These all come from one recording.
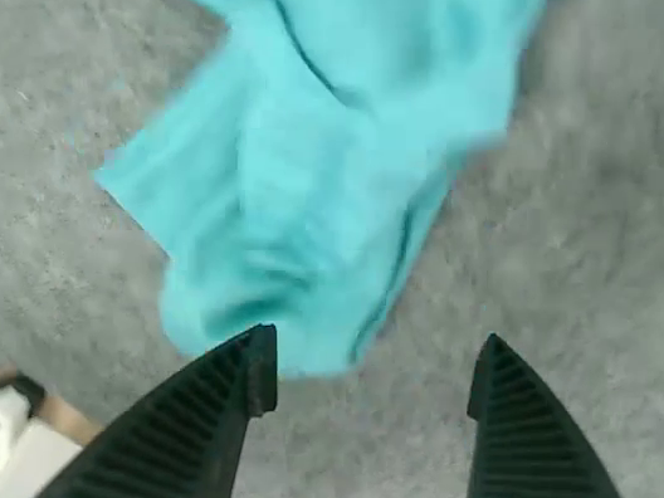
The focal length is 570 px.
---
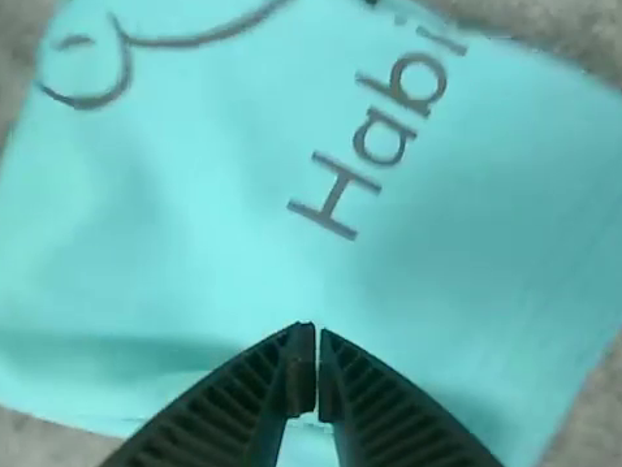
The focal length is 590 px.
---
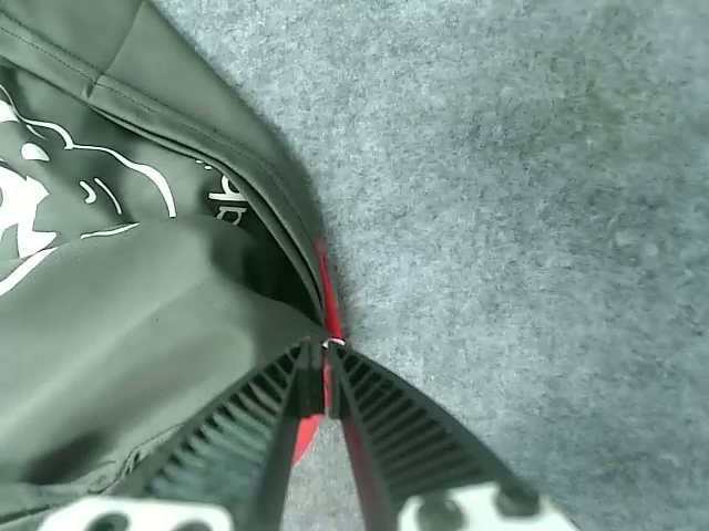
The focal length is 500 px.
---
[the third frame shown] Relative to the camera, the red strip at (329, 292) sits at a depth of 249 mm.
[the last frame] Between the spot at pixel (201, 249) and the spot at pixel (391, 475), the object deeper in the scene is the spot at pixel (201, 249).
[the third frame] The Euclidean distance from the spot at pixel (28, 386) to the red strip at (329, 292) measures 129 mm.
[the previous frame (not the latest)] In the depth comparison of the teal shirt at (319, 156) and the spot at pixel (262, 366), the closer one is the spot at pixel (262, 366).
